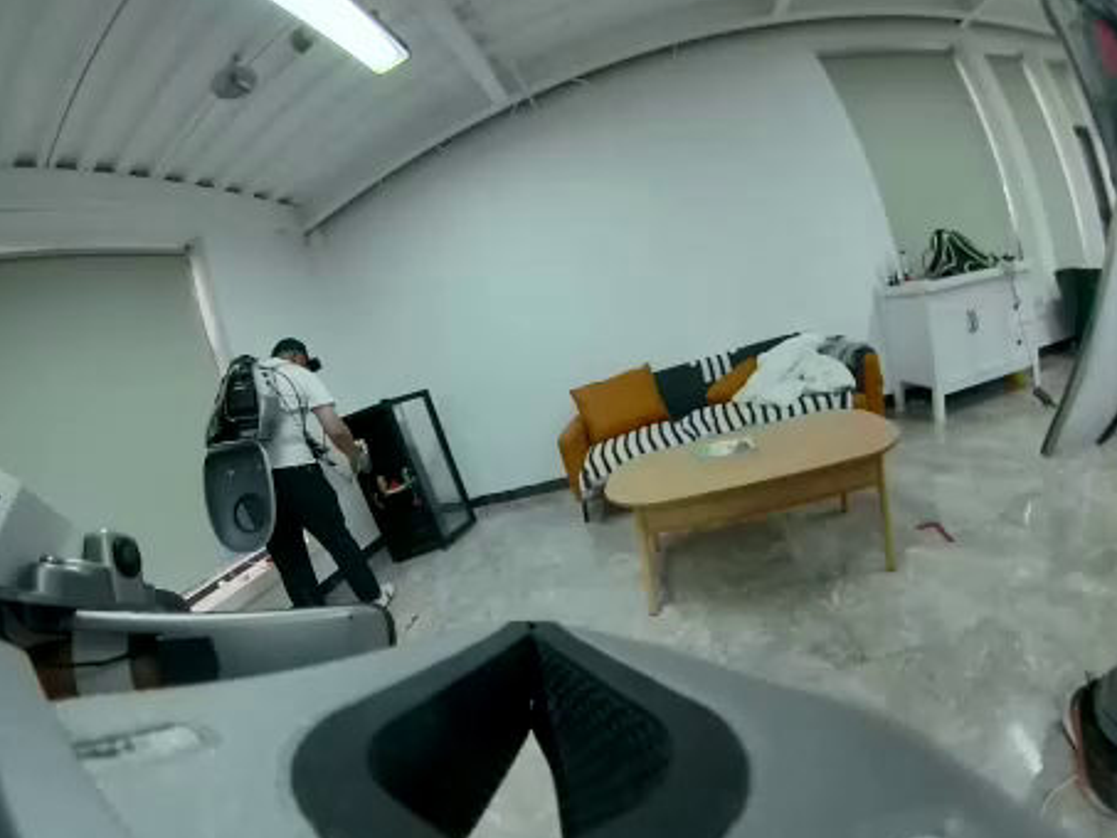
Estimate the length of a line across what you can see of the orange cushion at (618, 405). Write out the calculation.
True size ≈ 47.4 cm
Edge pixels: (584, 417), (658, 392)
Size in the image = sqrt((658 - 584)^2 + (417 - 392)^2) = 78 px
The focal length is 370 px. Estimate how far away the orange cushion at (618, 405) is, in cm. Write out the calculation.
Distance from the camera = focal length * true size / size in the image = 370 * 47.4 / 78 = 224.8 cm
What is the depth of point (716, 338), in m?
2.132
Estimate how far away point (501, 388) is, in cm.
260.6
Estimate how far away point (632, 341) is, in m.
2.281
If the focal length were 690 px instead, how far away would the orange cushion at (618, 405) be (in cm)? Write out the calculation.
Distance from the camera = focal length * true size / size in the image = 690 * 47.4 / 78 = 419.3 cm
